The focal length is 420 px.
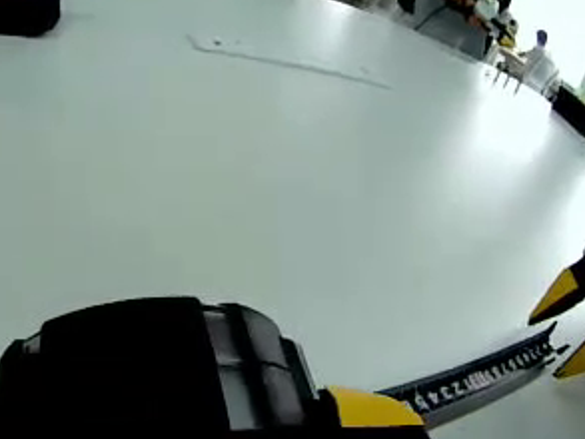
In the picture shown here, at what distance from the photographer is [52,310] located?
0.162 meters

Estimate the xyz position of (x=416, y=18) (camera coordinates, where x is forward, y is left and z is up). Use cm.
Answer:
(142.8, -51.1, 72.6)

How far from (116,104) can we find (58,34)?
0.166m

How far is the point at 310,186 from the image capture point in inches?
12.40

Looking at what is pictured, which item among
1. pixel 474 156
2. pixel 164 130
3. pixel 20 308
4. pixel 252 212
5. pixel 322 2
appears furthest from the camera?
pixel 322 2

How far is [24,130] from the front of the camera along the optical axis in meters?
0.238

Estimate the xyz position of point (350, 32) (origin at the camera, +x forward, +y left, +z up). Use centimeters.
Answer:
(84.5, -14.3, 39.1)

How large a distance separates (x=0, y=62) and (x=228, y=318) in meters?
0.353

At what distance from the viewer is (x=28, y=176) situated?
21.1 centimetres

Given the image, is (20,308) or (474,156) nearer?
(20,308)

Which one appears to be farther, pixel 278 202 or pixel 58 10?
pixel 58 10

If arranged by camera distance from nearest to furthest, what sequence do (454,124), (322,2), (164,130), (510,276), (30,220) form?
(30,220) < (164,130) < (510,276) < (454,124) < (322,2)

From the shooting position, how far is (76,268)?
0.603 ft

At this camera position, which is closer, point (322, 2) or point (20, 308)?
point (20, 308)

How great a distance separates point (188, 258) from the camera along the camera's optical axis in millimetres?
219

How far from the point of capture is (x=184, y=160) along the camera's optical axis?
28.1cm

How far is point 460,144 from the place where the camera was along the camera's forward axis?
551 mm

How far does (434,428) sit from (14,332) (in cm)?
21.0

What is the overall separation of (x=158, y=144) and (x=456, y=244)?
0.832 feet

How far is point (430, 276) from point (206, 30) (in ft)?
1.390

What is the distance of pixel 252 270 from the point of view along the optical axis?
0.231 meters

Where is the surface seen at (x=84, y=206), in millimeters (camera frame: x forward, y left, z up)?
(214, 114, 7)

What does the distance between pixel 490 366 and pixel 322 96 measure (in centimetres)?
34.5
